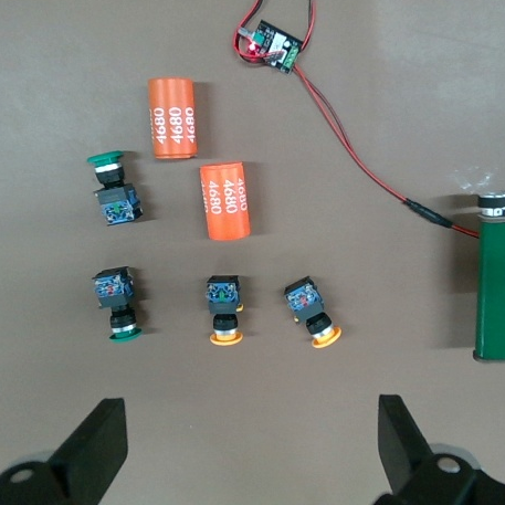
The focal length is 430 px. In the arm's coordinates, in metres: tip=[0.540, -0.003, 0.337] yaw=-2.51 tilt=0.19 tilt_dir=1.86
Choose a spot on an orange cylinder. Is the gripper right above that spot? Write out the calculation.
Orange cylinder: pixel (171, 95)
Going straight down, the gripper lands at: (291, 219)
Error right in the image ≈ -0.116 m
Error up in the image ≈ 0.137 m
Image right, in the arm's axes = (cos(yaw), sin(yaw)) = (cos(-2.51), sin(-2.51)) = (-0.807, -0.590)
Image up, in the arm's axes = (-sin(yaw), cos(yaw)) = (0.590, -0.807)
Move = error right × image right + error up × image up = -0.116 × (-0.807, -0.590) + 0.137 × (0.590, -0.807) = (0.174, -0.042) m
Target = tip + move = (0.540, -0.003) + (0.174, -0.042) = (0.714, -0.045) m
Length of the move = √(0.174² + (-0.042)²) = 0.179 m
Lined up (within 0.02 m)? 0.179 ≥ 0.02, so no
